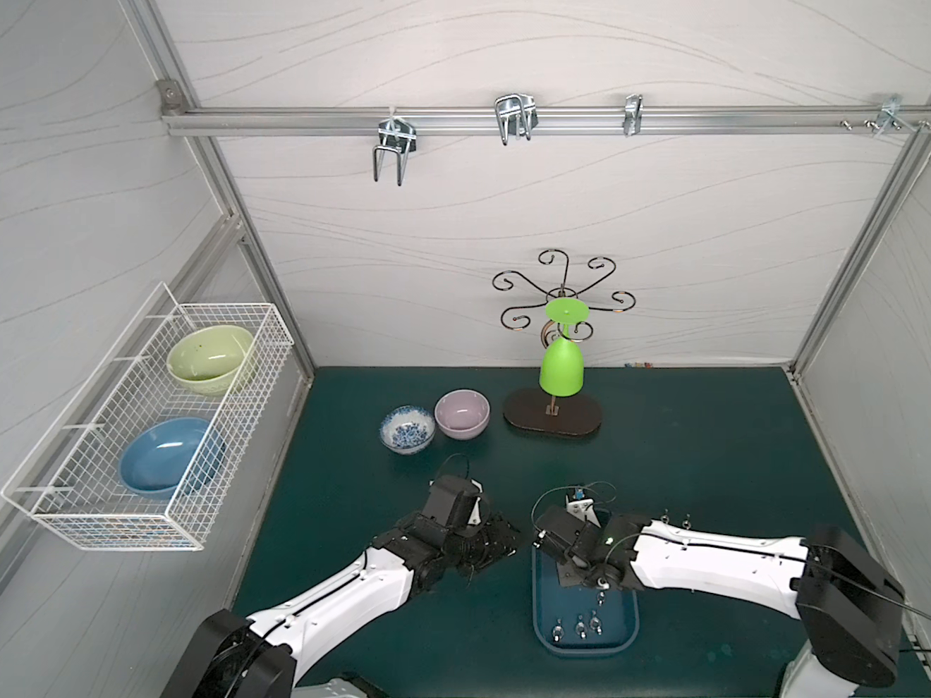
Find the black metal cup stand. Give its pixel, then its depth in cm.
(560, 406), 113.7 cm
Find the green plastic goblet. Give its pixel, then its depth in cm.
(562, 359), 92.7 cm
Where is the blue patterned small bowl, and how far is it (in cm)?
(405, 431), 110.3 cm
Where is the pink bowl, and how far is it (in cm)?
(463, 414), 110.3 cm
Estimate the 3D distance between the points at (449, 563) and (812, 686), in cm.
44.4
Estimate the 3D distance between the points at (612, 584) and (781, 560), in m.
0.194
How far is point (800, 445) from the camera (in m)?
1.124
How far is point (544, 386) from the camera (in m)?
0.974
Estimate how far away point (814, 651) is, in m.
0.478
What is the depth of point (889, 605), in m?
0.480
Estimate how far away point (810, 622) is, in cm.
45.2
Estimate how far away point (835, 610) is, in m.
0.445
